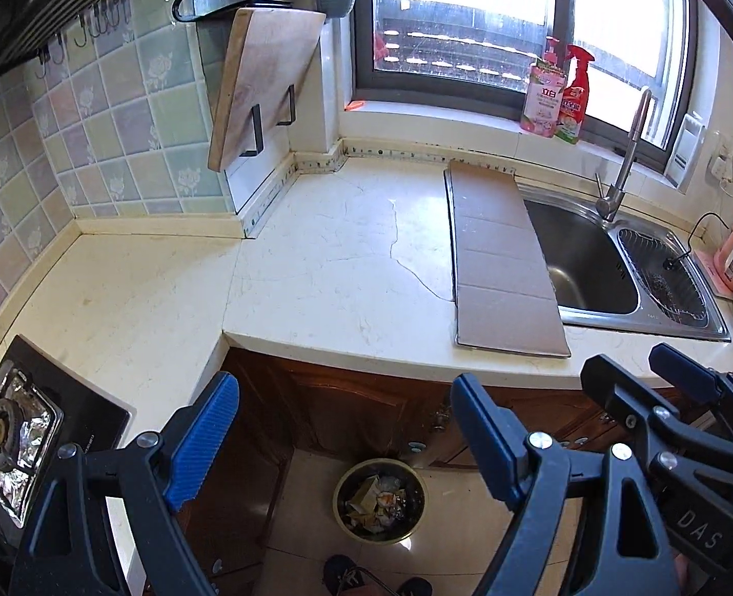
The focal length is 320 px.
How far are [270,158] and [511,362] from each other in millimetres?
568

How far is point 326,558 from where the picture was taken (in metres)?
0.820

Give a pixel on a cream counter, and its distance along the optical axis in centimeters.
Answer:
(304,273), 48.2 centimeters

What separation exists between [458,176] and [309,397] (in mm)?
588

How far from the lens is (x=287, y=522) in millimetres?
900

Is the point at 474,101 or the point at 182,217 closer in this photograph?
the point at 182,217

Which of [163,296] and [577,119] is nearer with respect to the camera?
[163,296]

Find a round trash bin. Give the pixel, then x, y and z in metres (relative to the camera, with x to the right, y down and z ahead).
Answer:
[380,501], at (0.055, 0.654, 0.861)

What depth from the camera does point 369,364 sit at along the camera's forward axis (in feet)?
1.320

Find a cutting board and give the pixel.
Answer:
(263,82)

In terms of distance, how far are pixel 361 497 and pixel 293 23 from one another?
1.194m

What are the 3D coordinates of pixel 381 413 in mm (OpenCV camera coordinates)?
(29, 206, 536)

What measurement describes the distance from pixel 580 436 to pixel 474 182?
2.224ft

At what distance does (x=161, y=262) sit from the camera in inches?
19.40

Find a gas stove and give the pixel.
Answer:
(11,441)

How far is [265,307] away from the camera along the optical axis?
1.423 ft

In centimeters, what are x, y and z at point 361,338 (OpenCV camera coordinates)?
(-0.6, 5.3, 40.9)

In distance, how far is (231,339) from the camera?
414mm

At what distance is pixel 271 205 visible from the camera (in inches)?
23.43

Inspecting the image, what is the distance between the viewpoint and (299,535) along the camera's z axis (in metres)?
0.874
